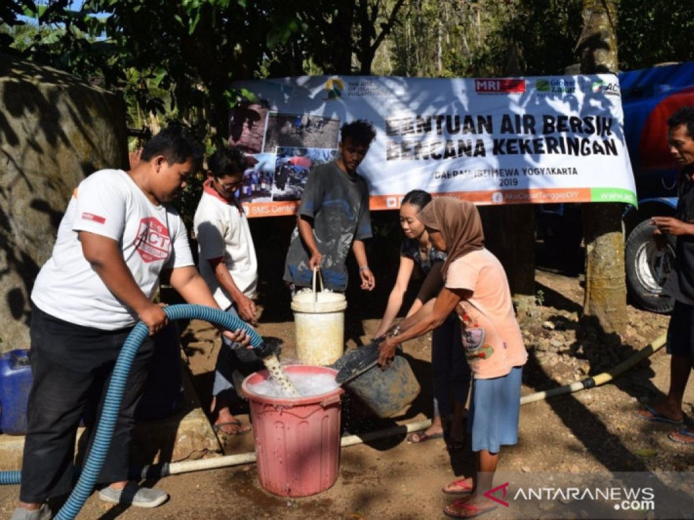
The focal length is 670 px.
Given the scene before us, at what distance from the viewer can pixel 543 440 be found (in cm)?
432

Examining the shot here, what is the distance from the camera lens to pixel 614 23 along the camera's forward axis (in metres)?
6.05

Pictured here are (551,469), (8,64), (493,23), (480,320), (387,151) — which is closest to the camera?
(480,320)

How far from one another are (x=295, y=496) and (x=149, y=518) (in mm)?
769

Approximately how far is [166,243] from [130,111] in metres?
9.78

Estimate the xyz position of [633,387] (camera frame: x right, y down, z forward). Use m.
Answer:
(2.21, 0.98, 5.11)

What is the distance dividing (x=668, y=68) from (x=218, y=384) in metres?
7.06

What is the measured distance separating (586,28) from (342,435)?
14.4 ft

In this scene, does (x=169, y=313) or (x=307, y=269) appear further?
(x=307, y=269)

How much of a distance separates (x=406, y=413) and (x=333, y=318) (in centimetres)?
88

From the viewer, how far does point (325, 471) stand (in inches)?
145

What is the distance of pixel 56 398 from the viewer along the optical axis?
3.22 m

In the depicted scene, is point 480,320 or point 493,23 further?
point 493,23

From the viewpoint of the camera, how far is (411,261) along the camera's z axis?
4298mm

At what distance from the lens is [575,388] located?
16.2 ft

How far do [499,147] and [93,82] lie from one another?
4439 millimetres

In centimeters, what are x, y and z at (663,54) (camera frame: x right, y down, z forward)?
(698, -454, 1463)

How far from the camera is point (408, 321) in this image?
364cm

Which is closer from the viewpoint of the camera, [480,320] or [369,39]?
[480,320]

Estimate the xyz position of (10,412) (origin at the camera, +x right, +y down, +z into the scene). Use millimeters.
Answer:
(-1983, 898, 3972)

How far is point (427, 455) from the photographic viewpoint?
4.18 meters

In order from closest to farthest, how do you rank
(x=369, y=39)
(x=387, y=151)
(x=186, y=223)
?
(x=387, y=151)
(x=369, y=39)
(x=186, y=223)

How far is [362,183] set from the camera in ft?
17.0
